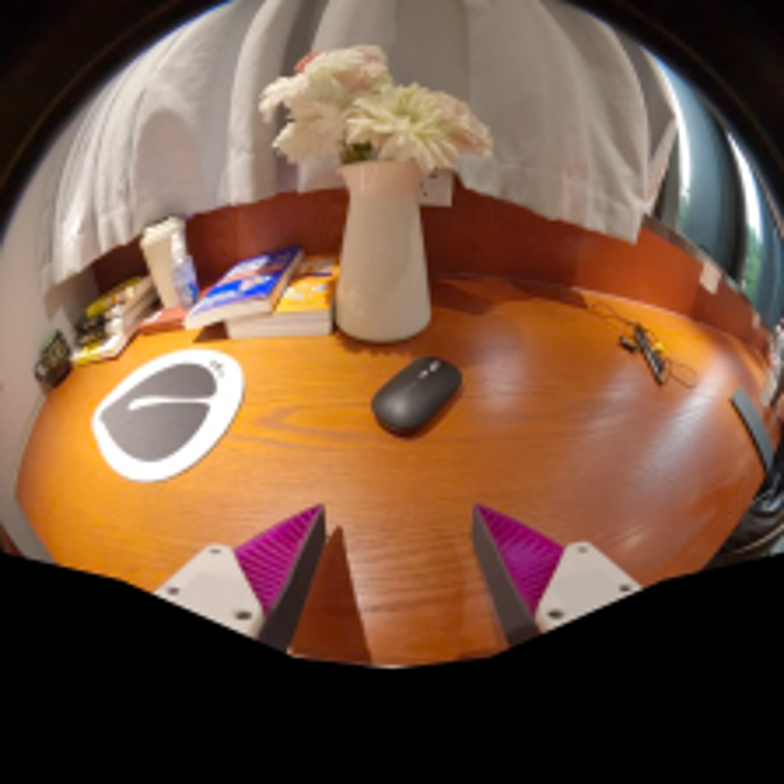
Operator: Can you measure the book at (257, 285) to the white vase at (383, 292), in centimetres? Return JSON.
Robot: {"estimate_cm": 18.9}
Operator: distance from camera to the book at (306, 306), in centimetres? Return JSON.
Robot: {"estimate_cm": 37.7}
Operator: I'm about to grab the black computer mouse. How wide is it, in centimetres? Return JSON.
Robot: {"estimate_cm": 4.7}
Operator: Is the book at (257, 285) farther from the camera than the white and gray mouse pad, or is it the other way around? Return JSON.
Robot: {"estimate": "book"}
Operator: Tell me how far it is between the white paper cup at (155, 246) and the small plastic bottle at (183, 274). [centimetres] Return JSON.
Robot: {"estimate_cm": 8.5}
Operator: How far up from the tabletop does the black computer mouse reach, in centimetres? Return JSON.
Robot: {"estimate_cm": 2.8}
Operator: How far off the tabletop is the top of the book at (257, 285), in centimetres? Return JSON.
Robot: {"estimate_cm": 6.3}
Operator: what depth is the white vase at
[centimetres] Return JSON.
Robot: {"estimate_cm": 34.1}
